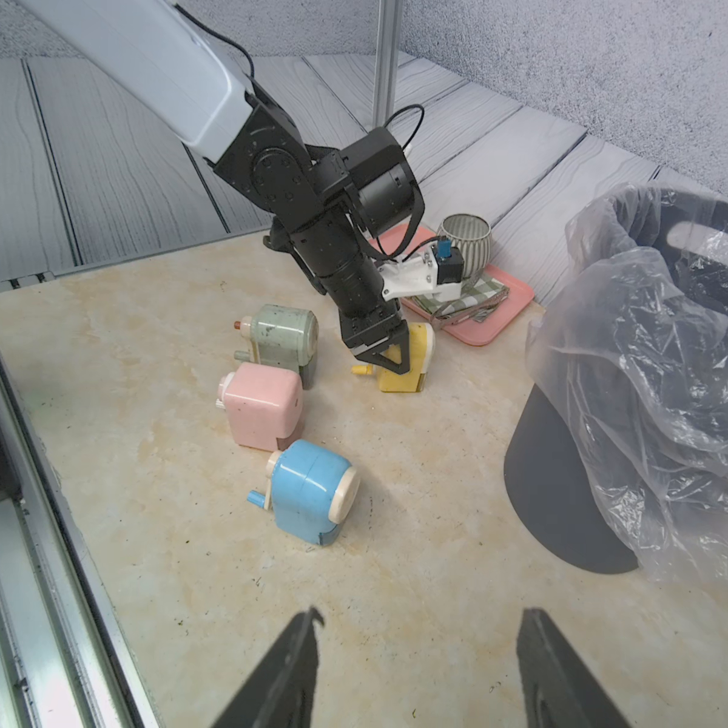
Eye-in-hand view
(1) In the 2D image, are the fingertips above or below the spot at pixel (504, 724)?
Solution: Above.
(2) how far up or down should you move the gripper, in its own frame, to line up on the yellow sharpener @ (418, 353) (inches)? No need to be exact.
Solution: Down 4 in.
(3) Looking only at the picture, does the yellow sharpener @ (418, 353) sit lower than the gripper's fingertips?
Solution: No.
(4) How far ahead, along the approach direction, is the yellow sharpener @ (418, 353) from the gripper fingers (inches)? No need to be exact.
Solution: 15 in.
